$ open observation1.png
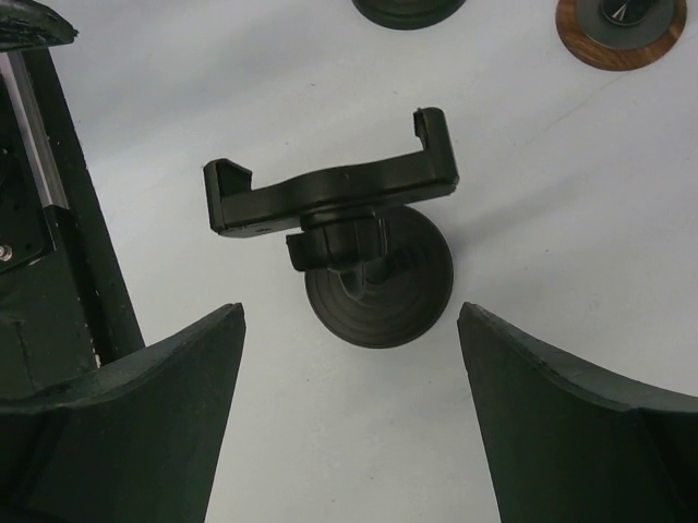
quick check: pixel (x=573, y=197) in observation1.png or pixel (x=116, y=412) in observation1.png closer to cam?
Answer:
Pixel (x=116, y=412) in observation1.png
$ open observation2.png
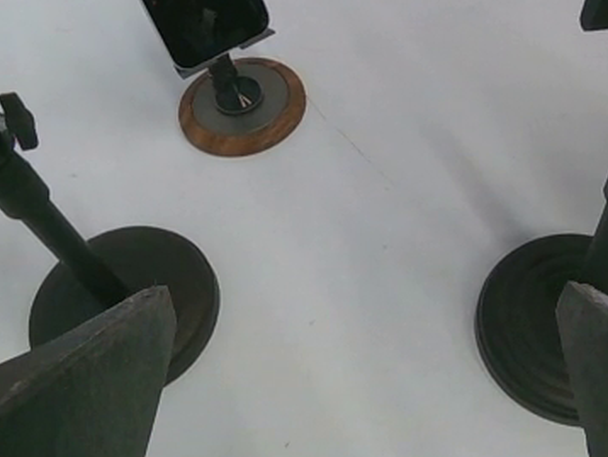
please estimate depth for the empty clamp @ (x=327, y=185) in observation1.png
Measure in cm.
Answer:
Approximately 12.1 cm
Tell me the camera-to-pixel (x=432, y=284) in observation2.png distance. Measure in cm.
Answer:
Approximately 39.0 cm
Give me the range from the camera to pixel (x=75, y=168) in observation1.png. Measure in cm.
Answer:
Approximately 38.7 cm
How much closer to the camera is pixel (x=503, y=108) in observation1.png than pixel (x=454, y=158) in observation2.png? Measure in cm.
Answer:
10.0 cm
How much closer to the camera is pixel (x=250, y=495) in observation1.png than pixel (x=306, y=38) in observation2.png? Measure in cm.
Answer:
20.3 cm
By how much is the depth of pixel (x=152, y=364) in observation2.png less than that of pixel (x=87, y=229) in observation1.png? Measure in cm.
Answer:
23.9 cm
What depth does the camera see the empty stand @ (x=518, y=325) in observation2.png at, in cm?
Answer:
Approximately 35.2 cm
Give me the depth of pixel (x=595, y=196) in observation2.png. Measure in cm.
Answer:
Approximately 40.3 cm
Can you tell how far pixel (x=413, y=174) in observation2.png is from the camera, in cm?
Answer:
Approximately 43.7 cm
